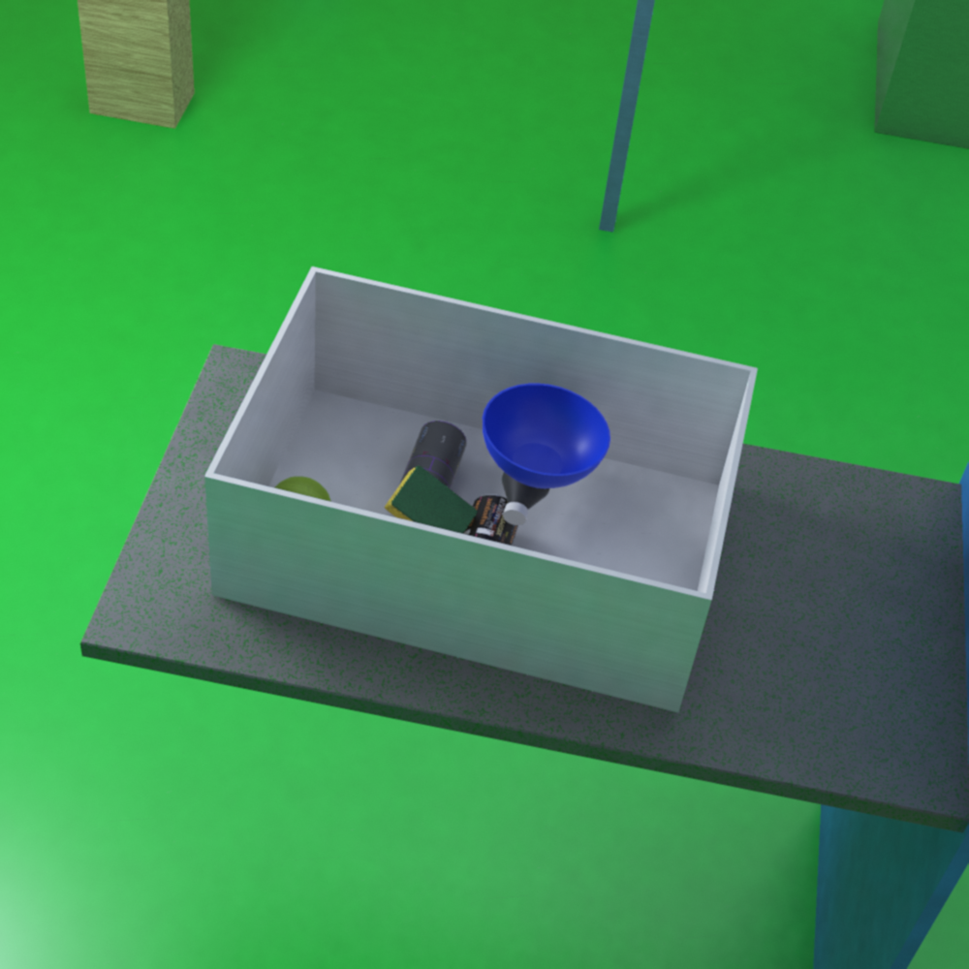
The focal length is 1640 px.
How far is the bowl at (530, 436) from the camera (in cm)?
209.9
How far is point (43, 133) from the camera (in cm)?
408.7
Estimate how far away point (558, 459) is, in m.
2.111
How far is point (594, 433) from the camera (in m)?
2.103
